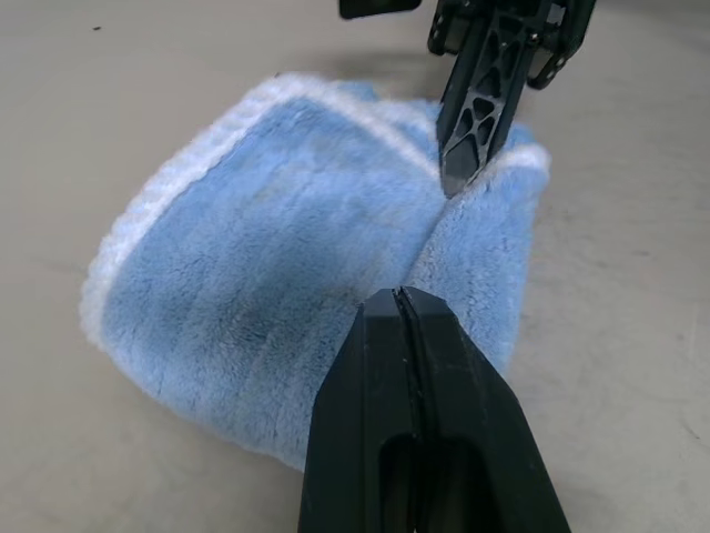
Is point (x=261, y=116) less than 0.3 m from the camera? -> Yes
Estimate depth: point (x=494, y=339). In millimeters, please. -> 120 mm
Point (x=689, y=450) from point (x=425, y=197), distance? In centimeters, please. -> 11.5 cm
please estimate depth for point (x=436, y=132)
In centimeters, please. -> 16.9 cm
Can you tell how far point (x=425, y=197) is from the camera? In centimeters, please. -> 15.2 cm
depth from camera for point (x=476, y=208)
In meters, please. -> 0.139 m
